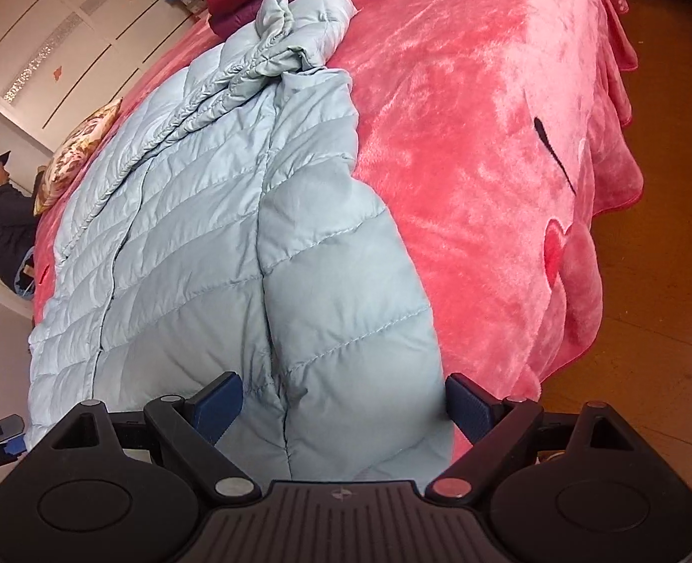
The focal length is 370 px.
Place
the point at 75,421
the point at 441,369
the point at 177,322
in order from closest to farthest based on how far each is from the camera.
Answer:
the point at 75,421 → the point at 441,369 → the point at 177,322

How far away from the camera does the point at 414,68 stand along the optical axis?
0.700 feet

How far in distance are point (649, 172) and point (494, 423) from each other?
0.833 meters

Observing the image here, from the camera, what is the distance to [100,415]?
72mm

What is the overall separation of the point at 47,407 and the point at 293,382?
281mm

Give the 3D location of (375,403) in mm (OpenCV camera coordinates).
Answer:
(10, 41, 122)

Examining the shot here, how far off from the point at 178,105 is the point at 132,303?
21.4cm

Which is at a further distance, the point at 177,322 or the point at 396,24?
the point at 396,24

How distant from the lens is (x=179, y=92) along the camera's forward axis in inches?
12.76

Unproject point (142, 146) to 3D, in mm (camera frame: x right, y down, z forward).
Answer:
(-208, -139, 319)

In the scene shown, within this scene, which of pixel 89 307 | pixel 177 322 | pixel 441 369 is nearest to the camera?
pixel 441 369

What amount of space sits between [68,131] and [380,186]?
2.553 m

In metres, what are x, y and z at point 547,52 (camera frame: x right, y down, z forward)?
(0.145, -0.168, 0.201)

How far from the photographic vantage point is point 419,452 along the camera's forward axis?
0.120 meters

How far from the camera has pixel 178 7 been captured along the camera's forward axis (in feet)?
6.391

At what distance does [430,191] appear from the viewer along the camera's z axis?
0.168m

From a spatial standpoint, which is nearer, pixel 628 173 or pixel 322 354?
pixel 322 354

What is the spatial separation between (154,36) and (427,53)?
8.917 ft

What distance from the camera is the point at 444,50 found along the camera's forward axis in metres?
0.211

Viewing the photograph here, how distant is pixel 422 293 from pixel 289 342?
53mm

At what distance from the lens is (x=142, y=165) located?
328mm

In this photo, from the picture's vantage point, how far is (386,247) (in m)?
0.145

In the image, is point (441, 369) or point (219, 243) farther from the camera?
point (219, 243)
